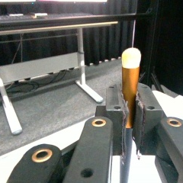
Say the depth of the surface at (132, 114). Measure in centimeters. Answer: I'd estimate 9.7 cm.
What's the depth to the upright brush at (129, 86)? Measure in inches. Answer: 3.6 in.
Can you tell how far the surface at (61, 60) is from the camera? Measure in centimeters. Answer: It's 167.0 cm away.
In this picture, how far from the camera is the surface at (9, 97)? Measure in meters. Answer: The depth is 1.788 m.
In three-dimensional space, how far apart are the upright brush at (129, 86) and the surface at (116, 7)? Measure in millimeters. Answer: 2339 mm
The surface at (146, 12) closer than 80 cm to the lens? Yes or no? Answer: No.
